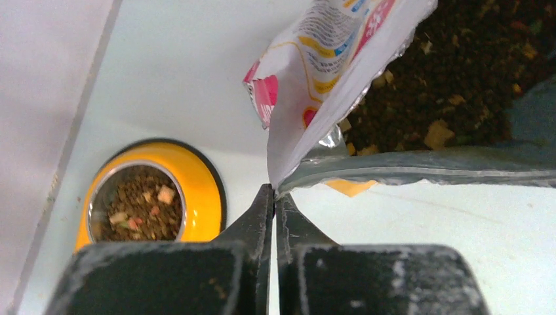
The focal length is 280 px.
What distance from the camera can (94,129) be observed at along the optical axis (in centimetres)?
43.6

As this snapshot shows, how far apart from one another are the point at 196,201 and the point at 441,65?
302 millimetres

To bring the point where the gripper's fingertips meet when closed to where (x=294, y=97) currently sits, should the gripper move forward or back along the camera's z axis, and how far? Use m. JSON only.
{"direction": "forward", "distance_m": 0.019}

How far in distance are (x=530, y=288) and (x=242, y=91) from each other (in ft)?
1.407

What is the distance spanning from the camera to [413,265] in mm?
33

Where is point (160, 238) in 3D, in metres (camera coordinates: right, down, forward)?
(-0.159, 0.107, 0.372)

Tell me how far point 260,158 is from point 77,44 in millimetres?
332

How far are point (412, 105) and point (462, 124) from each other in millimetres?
42

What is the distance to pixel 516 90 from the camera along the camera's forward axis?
21.7cm

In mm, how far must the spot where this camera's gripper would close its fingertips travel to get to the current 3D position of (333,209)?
233

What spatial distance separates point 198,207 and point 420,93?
27.8 centimetres

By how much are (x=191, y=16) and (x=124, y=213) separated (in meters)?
0.306

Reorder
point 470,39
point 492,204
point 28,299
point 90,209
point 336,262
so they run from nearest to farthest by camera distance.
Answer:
point 336,262
point 470,39
point 492,204
point 90,209
point 28,299

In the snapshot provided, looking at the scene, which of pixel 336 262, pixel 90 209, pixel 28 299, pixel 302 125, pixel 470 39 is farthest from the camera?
pixel 28 299

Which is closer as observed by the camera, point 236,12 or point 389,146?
point 389,146

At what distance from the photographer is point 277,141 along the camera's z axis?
15.0cm

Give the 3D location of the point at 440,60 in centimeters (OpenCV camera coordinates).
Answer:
(14.0, -8.5, 24.5)

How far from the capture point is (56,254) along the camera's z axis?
419 mm

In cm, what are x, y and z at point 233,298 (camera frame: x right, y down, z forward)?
(-0.6, 1.7, 3.5)

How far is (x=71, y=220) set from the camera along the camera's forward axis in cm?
42.2

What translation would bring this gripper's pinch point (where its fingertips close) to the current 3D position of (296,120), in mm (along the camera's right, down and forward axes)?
(11, -39, 9)

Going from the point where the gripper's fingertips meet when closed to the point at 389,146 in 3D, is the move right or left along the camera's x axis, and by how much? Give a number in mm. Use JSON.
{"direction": "right", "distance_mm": 100}

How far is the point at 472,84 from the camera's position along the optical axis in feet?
0.750

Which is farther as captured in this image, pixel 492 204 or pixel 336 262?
pixel 492 204

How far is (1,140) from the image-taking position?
360mm

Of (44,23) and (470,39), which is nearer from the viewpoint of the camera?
(470,39)

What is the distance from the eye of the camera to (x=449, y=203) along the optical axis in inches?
13.64
